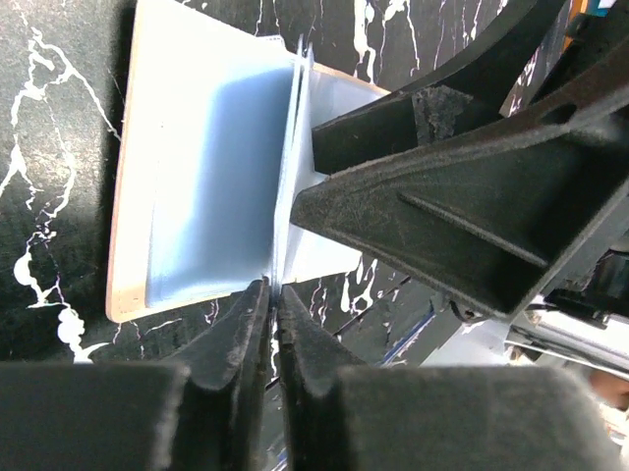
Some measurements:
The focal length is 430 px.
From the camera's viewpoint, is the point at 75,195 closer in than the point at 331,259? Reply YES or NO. YES
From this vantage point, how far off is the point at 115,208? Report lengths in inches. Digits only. 5.3
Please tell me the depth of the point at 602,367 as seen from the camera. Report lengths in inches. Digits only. 29.1
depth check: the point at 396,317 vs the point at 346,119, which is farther point at 396,317
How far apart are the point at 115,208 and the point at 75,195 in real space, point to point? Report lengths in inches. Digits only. 0.5
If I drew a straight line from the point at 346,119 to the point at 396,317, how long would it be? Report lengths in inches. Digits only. 8.6
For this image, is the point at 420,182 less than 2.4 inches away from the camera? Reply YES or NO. NO
